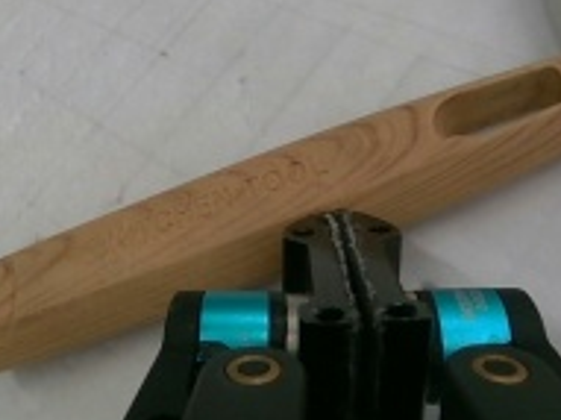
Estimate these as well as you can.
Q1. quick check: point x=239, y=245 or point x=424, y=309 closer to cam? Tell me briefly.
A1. Out of point x=239, y=245 and point x=424, y=309, closest to the camera is point x=424, y=309.

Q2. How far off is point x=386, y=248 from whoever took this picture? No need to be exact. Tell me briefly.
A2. From the lens, point x=386, y=248 is about 88 mm away.

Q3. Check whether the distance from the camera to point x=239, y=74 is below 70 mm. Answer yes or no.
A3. No.

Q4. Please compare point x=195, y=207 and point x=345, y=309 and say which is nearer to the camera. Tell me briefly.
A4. The nearer to the camera, of point x=195, y=207 and point x=345, y=309, is point x=345, y=309.

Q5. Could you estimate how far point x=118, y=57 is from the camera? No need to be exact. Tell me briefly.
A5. The distance between the lens and point x=118, y=57 is 161 mm.

